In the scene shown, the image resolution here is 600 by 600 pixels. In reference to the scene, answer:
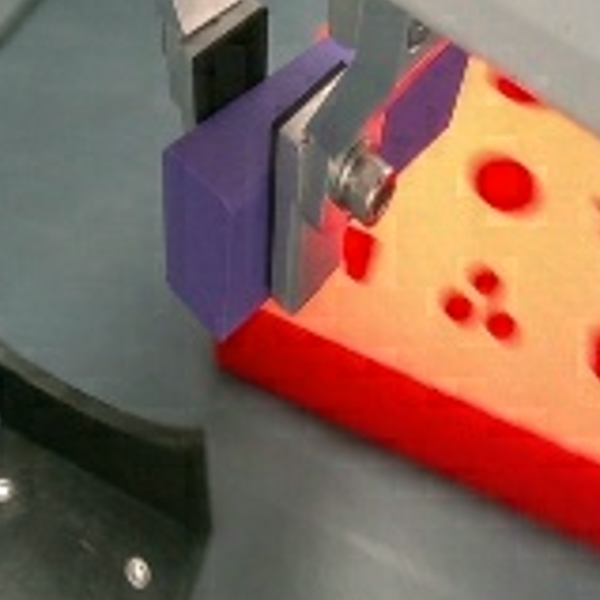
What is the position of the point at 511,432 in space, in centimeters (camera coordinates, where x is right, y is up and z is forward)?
(9.1, -4.4, 26.5)

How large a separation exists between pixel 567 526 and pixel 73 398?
0.761 feet

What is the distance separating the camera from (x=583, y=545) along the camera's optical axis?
29.0cm

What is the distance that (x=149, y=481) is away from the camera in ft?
0.83

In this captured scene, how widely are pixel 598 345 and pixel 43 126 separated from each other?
1.172ft

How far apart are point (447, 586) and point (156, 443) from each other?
144 mm

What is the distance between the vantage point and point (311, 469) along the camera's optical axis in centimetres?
29.7

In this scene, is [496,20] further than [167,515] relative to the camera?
No

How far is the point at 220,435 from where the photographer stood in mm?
301

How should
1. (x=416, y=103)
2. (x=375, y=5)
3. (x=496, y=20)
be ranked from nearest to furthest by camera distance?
(x=496, y=20)
(x=375, y=5)
(x=416, y=103)

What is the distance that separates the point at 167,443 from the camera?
0.740 ft

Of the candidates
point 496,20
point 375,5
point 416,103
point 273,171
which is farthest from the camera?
point 416,103

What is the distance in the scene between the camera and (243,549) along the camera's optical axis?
0.897 feet

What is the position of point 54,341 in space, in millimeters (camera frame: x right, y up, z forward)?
(-139, -17, 320)

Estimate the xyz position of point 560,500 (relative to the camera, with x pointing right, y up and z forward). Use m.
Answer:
(0.118, -0.069, 0.278)

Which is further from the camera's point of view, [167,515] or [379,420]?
[379,420]

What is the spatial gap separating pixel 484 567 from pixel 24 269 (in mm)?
282

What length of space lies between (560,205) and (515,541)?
134mm

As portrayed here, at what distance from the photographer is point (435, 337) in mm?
279

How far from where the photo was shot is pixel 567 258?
310 mm

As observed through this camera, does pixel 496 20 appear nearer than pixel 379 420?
Yes

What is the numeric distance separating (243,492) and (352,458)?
5.7 centimetres

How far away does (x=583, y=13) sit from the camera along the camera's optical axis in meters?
0.06
